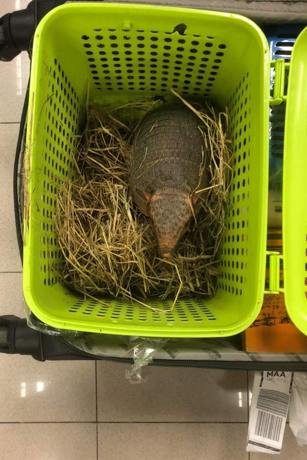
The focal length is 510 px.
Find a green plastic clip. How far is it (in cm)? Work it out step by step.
Position in the image: (279, 81)
Edge pixels: (277, 105), (280, 58)
Size in the image = √((280 − 277)² + (105 − 58)²) = 47 px
True size ≈ 6.1 cm
Distance = focal length × true size ÷ size in the image = 510 × 6.1 ÷ 47 = 66.2 cm
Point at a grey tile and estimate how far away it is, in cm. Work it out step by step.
Position in the image: (172, 396)
Edge pixels: (99, 393), (246, 397)
Size in the image = √((246 − 99)² + (397 − 393)²) = 147 px
True size ≈ 27.2 cm
Distance = focal length × true size ÷ size in the image = 510 × 27.2 ÷ 147 = 94.4 cm
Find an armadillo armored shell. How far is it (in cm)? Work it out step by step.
Position in the image: (169, 154)
Edge pixels: (147, 213), (185, 107)
Size in the image = √((185 − 147)² + (213 − 107)²) = 113 px
True size ≈ 16.9 cm
Distance = focal length × true size ÷ size in the image = 510 × 16.9 ÷ 113 = 76.3 cm
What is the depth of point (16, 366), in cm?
95.9
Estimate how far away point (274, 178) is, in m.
0.786
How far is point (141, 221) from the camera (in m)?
0.820
